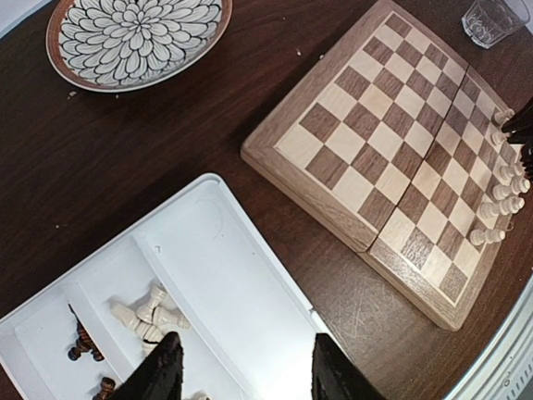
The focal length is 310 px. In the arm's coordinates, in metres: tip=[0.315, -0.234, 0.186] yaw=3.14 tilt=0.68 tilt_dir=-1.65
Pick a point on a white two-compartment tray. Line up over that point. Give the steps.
White two-compartment tray: at (196, 246)
Spot straight below the gripper: (236, 296)
Error right in the picture ≈ -0.035 m
Error up in the picture ≈ 0.044 m
Picture right, in the arm's axes = (cos(yaw), sin(yaw)) = (cos(3.14), sin(3.14)) = (-1.000, 0.002)
Picture up, in the arm's axes = (-sin(yaw), cos(yaw)) = (-0.002, -1.000)
Move = error right × picture right + error up × picture up = -0.035 × (-1.000, 0.002) + 0.044 × (-0.002, -1.000) = (0.035, -0.044) m
Target = tip + move = (0.315, -0.234) + (0.035, -0.044) = (0.350, -0.278) m
Length of the move = √(0.035² + (-0.044)²) = 0.056 m
Lined up to begin with (within 0.02 m)? 0.056 ≥ 0.02, so no
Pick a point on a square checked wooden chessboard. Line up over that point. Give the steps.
Square checked wooden chessboard: at (378, 144)
Spot straight below the gripper: (236, 296)
Error right in the picture ≈ 0.131 m
Error up in the picture ≈ 0.135 m
Picture right, in the arm's axes = (cos(yaw), sin(yaw)) = (cos(3.14), sin(3.14)) = (-1.000, 0.002)
Picture up, in the arm's axes = (-sin(yaw), cos(yaw)) = (-0.002, -1.000)
Move = error right × picture right + error up × picture up = 0.131 × (-1.000, 0.002) + 0.135 × (-0.002, -1.000) = (-0.131, -0.135) m
Target = tip + move = (0.315, -0.234) + (-0.131, -0.135) = (0.184, -0.369) m
Length of the move = √((-0.131)² + (-0.135)²) = 0.188 m
Lined up to begin with (within 0.02 m)? 0.188 ≥ 0.02, so no
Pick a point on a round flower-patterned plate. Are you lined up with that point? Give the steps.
Round flower-patterned plate: at (145, 16)
Spot straight below the gripper: (236, 296)
Error right in the picture ≈ -0.108 m
Error up in the picture ≈ 0.293 m
Picture right, in the arm's axes = (cos(yaw), sin(yaw)) = (cos(3.14), sin(3.14)) = (-1.000, 0.002)
Picture up, in the arm's axes = (-sin(yaw), cos(yaw)) = (-0.002, -1.000)
Move = error right × picture right + error up × picture up = -0.108 × (-1.000, 0.002) + 0.293 × (-0.002, -1.000) = (0.107, -0.293) m
Target = tip + move = (0.315, -0.234) + (0.107, -0.293) = (0.422, -0.527) m
Length of the move = √(0.107² + (-0.293)²) = 0.312 m
Lined up (within 0.02 m)? 0.312 ≥ 0.02, so no
